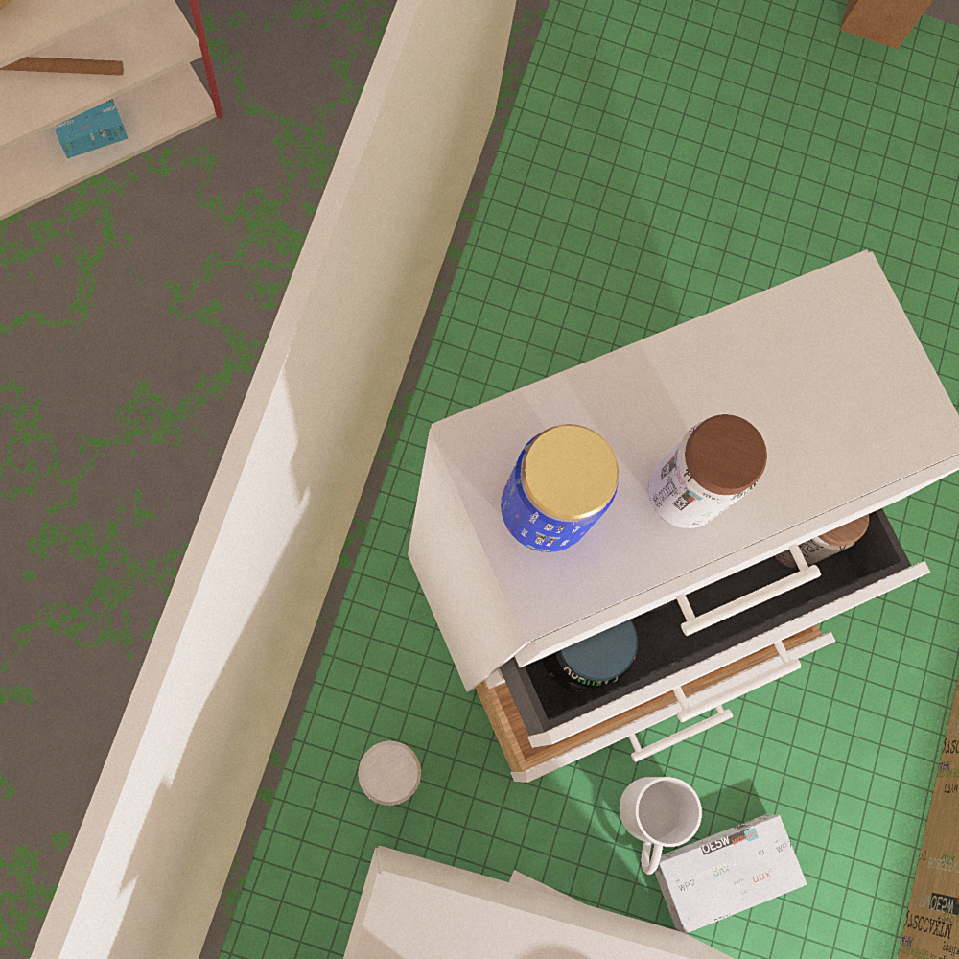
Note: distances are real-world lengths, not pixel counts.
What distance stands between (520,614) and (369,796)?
1.795ft

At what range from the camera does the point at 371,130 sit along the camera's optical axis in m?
1.135

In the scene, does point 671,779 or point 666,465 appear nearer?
point 666,465

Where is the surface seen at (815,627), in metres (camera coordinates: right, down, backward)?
(0.415, 0.183, -1.546)

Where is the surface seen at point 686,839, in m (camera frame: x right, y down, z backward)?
(0.247, 0.430, -1.496)

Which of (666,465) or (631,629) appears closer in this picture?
(666,465)

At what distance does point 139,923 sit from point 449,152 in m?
1.172

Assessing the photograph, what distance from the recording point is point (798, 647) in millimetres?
1510

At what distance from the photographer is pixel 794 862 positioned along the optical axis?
154.9 cm

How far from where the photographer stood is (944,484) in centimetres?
173.5

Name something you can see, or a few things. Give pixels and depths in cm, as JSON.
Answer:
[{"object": "can", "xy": [389, 773], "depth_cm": 147.6}, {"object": "jar", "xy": [559, 487], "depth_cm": 91.0}]

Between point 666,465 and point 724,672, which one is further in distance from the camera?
point 724,672

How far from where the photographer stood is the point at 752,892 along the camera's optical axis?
1537mm

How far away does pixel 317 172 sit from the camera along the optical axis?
2520 mm

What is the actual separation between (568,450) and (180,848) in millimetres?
810

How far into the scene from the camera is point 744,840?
1550 millimetres

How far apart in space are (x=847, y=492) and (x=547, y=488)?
30.8 cm

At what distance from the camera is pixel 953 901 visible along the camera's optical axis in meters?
1.767
